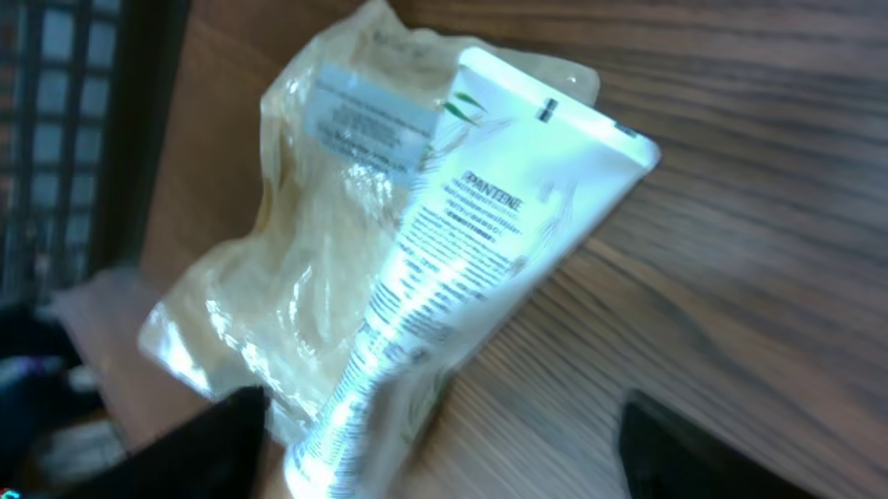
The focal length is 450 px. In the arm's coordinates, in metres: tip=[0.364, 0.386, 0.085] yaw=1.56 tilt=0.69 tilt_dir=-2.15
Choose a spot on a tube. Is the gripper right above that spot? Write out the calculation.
Tube: pixel (534, 164)
Going straight down, the gripper lands at: (578, 324)
Gap right in the picture ≈ -0.009 m
Gap up in the picture ≈ 0.059 m
Picture right, in the arm's axes = (cos(yaw), sin(yaw)) = (cos(1.56), sin(1.56)) = (0.011, 1.000)
Picture up, in the arm's axes = (-sin(yaw), cos(yaw)) = (-1.000, 0.011)
Move = gap right × picture right + gap up × picture up = -0.009 × (0.011, 1.000) + 0.059 × (-1.000, 0.011) = (-0.059, -0.008) m
New position = tip + move = (0.364, 0.386) + (-0.059, -0.008) = (0.305, 0.378) m
Distance to move = √((-0.059)² + (-0.008)²) = 0.060 m
Lined up (within 0.02 m)? 0.060 ≥ 0.02, so no
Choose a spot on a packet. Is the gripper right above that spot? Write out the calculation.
Packet: pixel (254, 320)
Going straight down, the gripper lands at: (578, 324)
Gap right in the picture ≈ -0.167 m
Gap up in the picture ≈ -0.017 m
Picture right, in the arm's axes = (cos(yaw), sin(yaw)) = (cos(1.56), sin(1.56)) = (0.011, 1.000)
Picture up, in the arm's axes = (-sin(yaw), cos(yaw)) = (-1.000, 0.011)
Move = gap right × picture right + gap up × picture up = -0.167 × (0.011, 1.000) + (-0.017) × (-1.000, 0.011) = (0.015, -0.167) m
New position = tip + move = (0.364, 0.386) + (0.015, -0.167) = (0.379, 0.219) m
Distance to move = √(0.015² + (-0.167)²) = 0.168 m
Lined up (within 0.02 m)? 0.168 ≥ 0.02, so no
